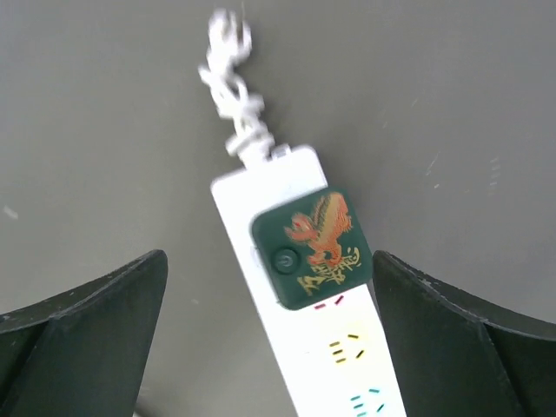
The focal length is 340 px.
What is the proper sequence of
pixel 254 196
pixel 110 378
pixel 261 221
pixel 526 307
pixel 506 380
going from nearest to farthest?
pixel 506 380
pixel 110 378
pixel 261 221
pixel 254 196
pixel 526 307

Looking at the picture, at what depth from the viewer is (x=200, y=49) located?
259 mm

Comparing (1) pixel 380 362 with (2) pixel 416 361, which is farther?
(1) pixel 380 362

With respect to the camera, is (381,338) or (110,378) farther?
(381,338)

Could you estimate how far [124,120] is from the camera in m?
0.263

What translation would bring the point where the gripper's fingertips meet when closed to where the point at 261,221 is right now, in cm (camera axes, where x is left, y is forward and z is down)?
(0.4, 2.5, -1.5)

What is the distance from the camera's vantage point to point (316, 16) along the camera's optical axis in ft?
0.838

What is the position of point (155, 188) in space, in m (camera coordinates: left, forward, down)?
(0.095, 0.265, -0.018)

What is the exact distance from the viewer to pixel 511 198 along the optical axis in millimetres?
256

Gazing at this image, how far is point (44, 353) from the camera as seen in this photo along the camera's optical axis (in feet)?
0.228

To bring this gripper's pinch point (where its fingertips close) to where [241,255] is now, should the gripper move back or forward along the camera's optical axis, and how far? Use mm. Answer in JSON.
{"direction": "forward", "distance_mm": 89}

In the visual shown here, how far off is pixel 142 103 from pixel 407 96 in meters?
0.203

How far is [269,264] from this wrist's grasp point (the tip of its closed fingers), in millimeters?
26

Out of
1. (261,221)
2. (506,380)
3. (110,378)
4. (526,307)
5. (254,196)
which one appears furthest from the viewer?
(526,307)

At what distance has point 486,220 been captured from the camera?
0.257m

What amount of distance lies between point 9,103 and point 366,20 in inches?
11.21

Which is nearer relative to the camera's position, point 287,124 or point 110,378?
point 110,378

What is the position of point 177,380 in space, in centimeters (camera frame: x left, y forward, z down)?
(8.0, 27.0, 13.6)

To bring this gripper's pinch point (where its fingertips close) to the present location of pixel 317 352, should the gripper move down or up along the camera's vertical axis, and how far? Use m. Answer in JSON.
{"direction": "down", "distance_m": 0.078}

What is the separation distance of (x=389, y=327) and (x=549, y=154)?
0.223 metres

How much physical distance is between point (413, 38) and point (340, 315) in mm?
211

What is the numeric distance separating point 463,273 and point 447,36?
0.590ft

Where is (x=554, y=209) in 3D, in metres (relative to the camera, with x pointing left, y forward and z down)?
(-0.210, 0.255, -0.001)

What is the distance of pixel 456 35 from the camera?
0.253m

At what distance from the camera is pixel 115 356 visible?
0.101 m

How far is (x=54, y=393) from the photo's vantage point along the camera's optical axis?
0.239ft

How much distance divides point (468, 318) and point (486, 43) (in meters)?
0.256
